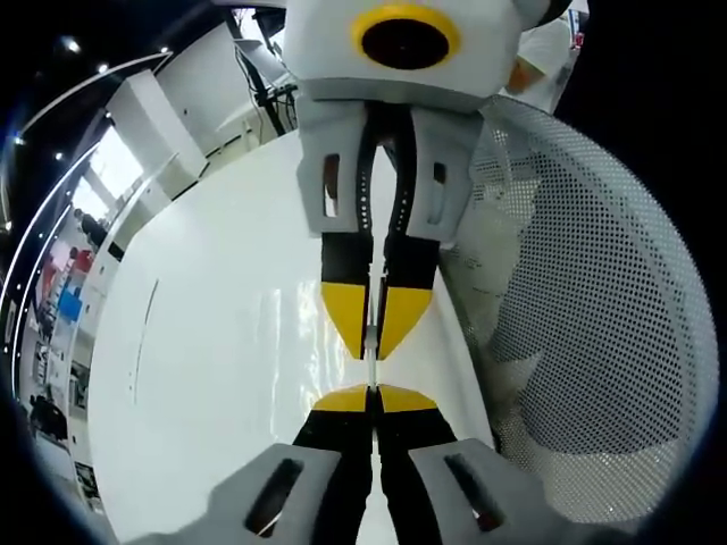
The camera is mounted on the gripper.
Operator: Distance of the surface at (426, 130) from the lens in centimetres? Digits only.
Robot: 9.3
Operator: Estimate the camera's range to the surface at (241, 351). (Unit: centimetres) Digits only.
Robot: 25.9
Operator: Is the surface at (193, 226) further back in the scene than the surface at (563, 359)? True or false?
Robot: true
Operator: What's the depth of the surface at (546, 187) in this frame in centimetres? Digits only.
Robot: 14.7
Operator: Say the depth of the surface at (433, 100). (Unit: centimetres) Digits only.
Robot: 7.8
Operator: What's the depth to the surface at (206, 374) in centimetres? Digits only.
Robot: 25.2
